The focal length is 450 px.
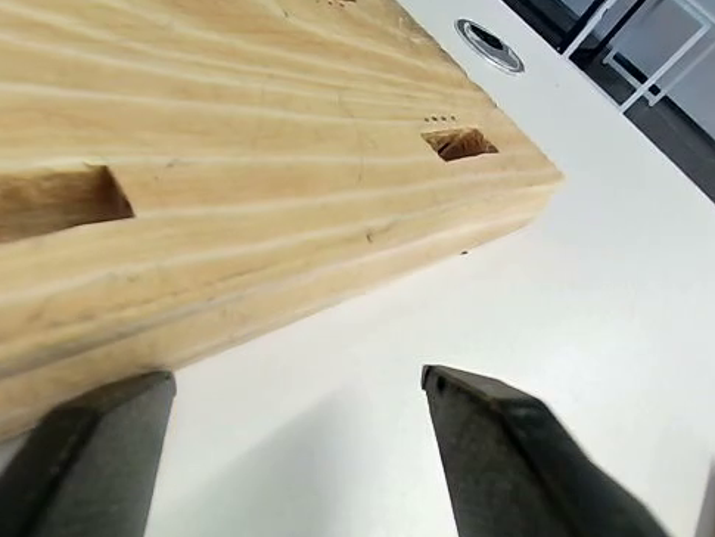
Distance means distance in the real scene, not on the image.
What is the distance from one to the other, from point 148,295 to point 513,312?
15.0 centimetres

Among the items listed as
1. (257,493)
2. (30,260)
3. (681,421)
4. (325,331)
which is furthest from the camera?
(681,421)

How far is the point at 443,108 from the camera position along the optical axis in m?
0.201

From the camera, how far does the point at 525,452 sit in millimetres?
62

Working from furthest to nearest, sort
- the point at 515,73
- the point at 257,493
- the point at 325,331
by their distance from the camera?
the point at 515,73
the point at 325,331
the point at 257,493

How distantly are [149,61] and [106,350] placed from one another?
0.081 m

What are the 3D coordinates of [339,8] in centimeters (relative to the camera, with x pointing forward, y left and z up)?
(21.5, 0.9, 11.4)

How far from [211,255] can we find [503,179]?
132mm

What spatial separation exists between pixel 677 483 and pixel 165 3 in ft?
0.804

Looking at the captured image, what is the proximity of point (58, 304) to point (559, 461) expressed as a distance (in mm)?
79

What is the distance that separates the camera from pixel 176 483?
3.55 inches

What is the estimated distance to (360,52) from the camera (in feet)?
0.641

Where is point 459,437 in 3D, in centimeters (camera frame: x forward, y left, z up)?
(8.2, -1.9, -3.1)

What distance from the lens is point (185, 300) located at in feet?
0.267

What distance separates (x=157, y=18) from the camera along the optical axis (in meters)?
0.134

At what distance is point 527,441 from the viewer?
2.50 inches

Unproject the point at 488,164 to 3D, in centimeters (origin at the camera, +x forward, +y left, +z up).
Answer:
(18.8, -5.1, 4.0)

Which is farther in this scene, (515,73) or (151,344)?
(515,73)

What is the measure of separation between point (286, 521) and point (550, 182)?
0.176m

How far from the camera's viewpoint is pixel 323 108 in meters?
0.152

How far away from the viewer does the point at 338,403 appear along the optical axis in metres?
0.121

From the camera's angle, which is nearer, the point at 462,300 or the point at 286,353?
the point at 286,353
